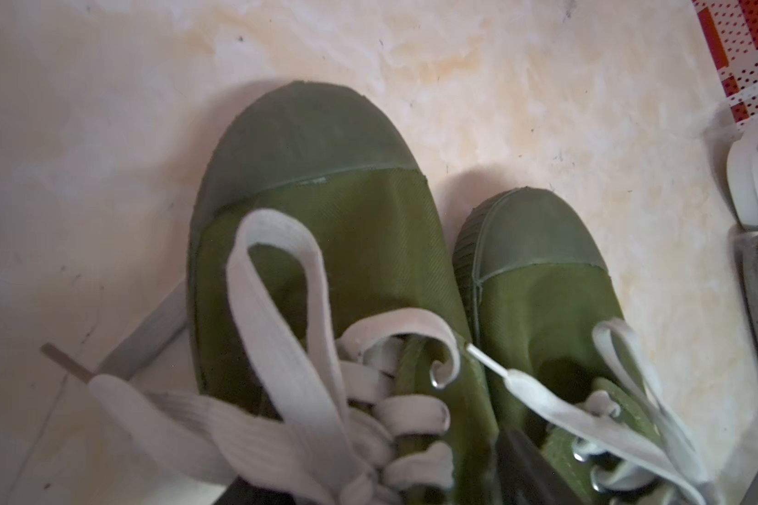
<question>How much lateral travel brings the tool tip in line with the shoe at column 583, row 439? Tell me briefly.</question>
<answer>7 centimetres right, more or less.</answer>
